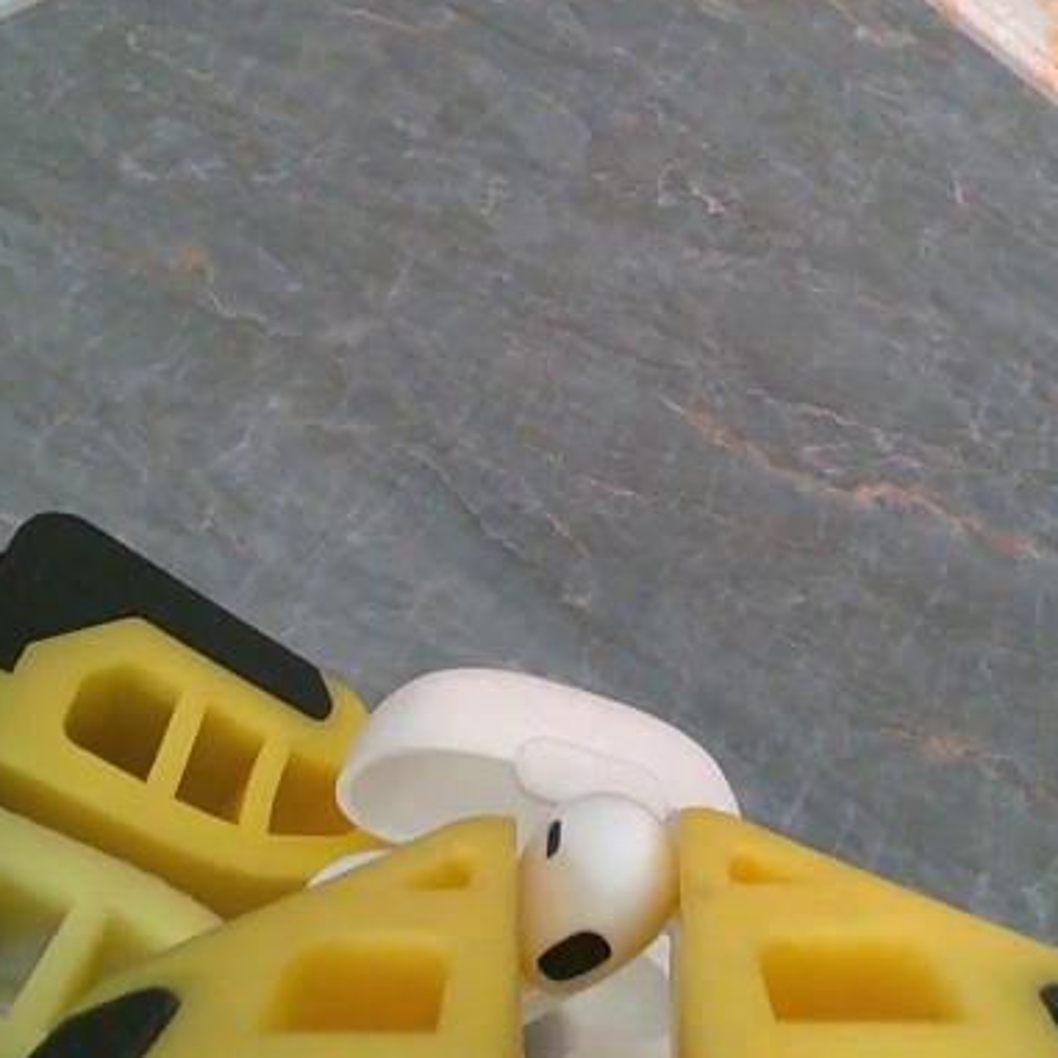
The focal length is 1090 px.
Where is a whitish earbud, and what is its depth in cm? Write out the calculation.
Location: (601, 859)
Opposite edges: (598, 795), (598, 981)
Size in pixels = 981 - 795 = 186 px
Actual size ≈ 1.4 cm
Distance = focal length * actual size / size in pixels = 1090 * 1.4 / 186 = 8.2 cm
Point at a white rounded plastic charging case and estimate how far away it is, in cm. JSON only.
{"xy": [470, 740], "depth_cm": 10.8}
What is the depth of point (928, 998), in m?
0.068
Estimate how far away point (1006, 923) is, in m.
0.413
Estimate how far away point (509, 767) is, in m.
0.108
